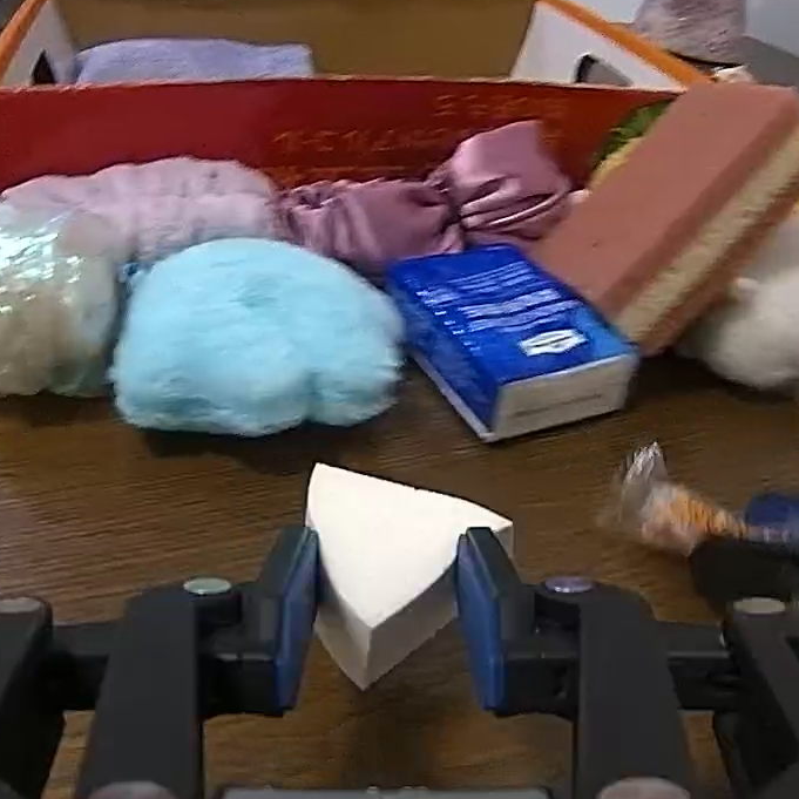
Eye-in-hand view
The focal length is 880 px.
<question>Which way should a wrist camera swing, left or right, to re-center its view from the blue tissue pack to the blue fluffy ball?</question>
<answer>left</answer>
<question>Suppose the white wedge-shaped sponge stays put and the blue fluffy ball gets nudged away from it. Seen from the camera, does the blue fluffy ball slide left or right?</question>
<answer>left</answer>
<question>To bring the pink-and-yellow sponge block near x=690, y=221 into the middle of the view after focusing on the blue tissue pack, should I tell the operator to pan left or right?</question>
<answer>right</answer>
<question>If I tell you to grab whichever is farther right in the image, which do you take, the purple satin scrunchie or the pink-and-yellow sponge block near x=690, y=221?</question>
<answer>the pink-and-yellow sponge block</answer>
